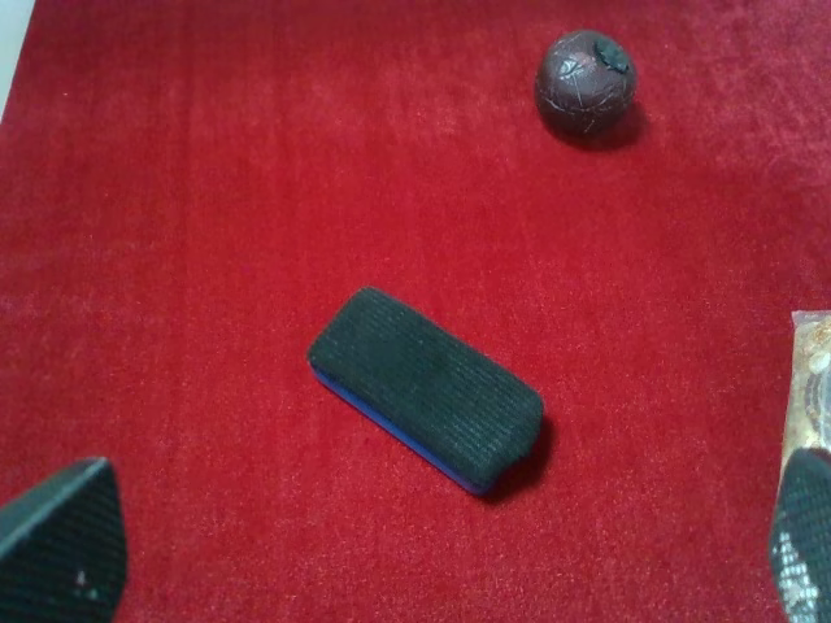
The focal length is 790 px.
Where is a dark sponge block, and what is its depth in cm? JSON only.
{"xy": [427, 387], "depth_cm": 37.2}
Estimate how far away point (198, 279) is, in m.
0.443
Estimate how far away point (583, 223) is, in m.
0.460
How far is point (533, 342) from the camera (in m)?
0.418
